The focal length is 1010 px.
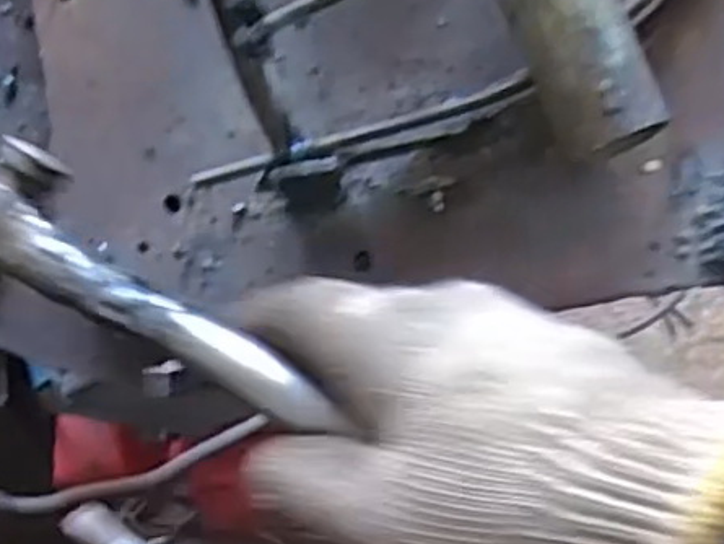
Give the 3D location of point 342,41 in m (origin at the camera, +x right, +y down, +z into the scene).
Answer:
(-0.009, -0.086, 0.399)

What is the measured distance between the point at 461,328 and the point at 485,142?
0.423ft

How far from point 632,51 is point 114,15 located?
0.20m

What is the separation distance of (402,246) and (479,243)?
2.8 cm

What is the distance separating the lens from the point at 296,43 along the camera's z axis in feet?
1.30

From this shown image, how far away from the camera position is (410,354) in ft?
0.87

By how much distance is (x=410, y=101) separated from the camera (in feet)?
1.29

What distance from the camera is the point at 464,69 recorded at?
39.3cm

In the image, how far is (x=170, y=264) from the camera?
40.1 cm

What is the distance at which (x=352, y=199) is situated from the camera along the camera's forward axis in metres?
0.39

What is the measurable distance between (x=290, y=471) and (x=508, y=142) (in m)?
0.16

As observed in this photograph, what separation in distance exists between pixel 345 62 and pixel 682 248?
0.463ft

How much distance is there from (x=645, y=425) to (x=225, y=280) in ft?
0.64

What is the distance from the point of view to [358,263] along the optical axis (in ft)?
1.28

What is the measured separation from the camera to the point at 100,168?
41.0 centimetres

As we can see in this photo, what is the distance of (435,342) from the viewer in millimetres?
266

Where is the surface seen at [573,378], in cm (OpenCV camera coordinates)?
(5.3, 2.8, 26.2)

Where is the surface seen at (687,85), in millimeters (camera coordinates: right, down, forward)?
(113, -63, 379)
